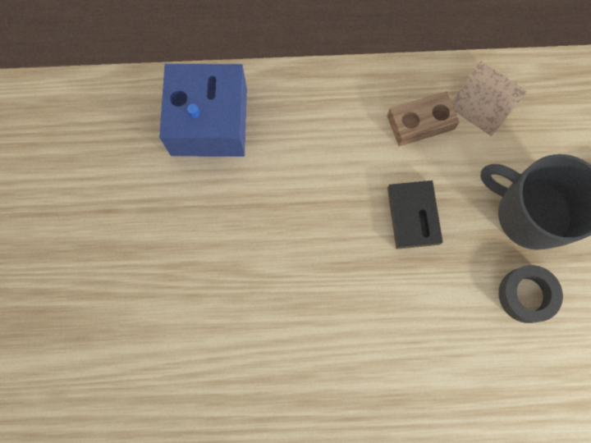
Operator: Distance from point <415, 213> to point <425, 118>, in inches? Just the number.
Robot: 3.8
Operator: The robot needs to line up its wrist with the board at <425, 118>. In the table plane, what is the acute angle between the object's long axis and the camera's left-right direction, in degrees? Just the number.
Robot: 18
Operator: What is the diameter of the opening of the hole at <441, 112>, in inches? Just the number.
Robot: 0.7
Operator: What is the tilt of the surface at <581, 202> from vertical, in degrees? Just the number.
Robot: 5
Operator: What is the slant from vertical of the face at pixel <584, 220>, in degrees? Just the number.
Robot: 4
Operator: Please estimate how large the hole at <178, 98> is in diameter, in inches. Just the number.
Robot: 0.6
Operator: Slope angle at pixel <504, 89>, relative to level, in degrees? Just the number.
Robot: 42
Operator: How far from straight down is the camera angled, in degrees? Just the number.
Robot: 14
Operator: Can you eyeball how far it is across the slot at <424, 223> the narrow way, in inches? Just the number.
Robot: 0.3
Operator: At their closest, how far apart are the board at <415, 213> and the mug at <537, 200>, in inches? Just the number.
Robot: 1.7
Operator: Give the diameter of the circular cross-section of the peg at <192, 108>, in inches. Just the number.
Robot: 0.4
